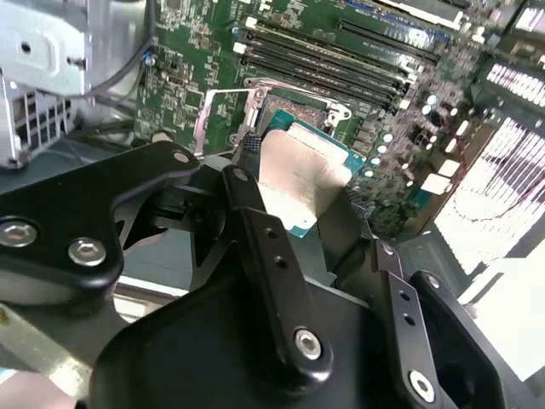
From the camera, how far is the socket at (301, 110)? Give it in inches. around 12.2 in
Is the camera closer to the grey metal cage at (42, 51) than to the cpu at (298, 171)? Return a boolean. false
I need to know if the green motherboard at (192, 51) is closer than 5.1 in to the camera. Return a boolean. false
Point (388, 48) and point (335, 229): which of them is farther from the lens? point (388, 48)
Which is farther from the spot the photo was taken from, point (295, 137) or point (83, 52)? point (83, 52)
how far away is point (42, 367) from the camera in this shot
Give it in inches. around 2.4 in
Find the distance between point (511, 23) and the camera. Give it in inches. around 10.6 in
